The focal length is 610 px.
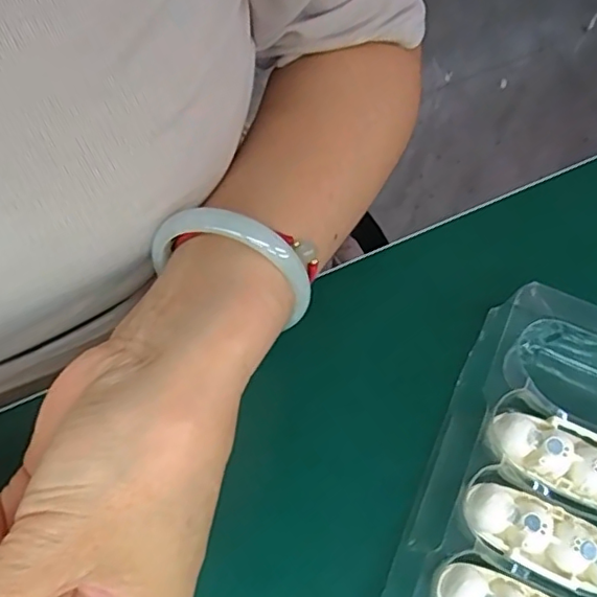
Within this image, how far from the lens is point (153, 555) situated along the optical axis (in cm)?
16.8

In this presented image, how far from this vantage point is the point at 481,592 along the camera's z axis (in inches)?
8.22

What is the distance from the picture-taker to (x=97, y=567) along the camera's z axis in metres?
0.161

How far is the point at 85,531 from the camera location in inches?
6.19

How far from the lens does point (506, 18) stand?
4.893 ft

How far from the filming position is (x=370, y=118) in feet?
0.853

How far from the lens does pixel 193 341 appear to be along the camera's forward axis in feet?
0.598

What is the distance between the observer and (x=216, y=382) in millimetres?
181

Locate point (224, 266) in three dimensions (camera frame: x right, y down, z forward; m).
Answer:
(-0.025, -0.011, 0.205)

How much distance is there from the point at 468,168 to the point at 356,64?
3.483ft

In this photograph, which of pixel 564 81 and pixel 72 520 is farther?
pixel 564 81

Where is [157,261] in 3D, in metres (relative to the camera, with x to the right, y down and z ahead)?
(-0.053, -0.014, 0.230)

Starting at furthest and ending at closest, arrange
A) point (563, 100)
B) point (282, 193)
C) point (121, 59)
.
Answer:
point (563, 100) > point (282, 193) > point (121, 59)

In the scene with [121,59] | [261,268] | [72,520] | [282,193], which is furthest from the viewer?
[282,193]

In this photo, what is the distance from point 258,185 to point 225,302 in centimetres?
6.6

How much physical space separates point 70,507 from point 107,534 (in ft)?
0.039

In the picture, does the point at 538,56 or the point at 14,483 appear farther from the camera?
the point at 538,56

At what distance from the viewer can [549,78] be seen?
1.342 meters

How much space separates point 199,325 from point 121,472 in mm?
48

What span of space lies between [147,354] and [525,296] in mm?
153

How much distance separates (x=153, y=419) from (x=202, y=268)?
60 millimetres

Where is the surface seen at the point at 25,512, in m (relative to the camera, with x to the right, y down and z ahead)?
(-0.070, 0.055, 0.158)
